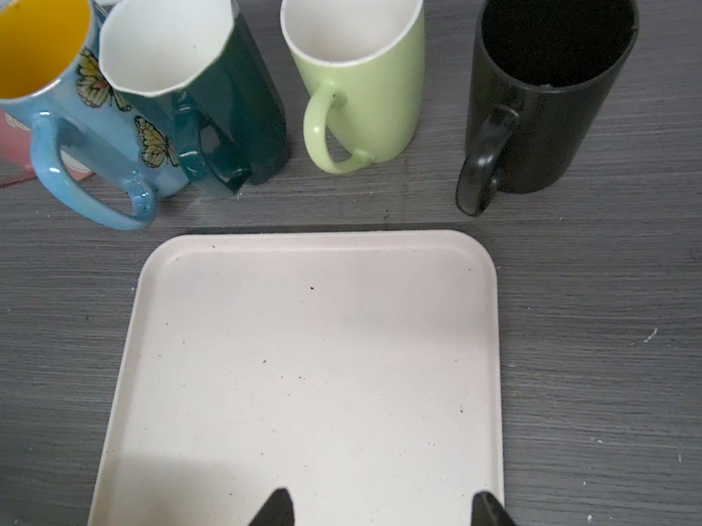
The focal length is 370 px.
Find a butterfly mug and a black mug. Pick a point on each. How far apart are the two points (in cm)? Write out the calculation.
Butterfly mug: at (75, 93), depth ≈ 22.1 cm
Black mug: at (559, 15), depth ≈ 22.2 cm
Offset in the image plane ≈ 29.1 cm
Depth offset = 22.2 − 22.1 = 0.1 cm
Total distance = √(offset in the image plane² + depth offset²) = √(29.1² + 0.1²) = 29.1 cm
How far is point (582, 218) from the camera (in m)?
0.26
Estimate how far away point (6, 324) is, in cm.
31.7
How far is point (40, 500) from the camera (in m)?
0.27
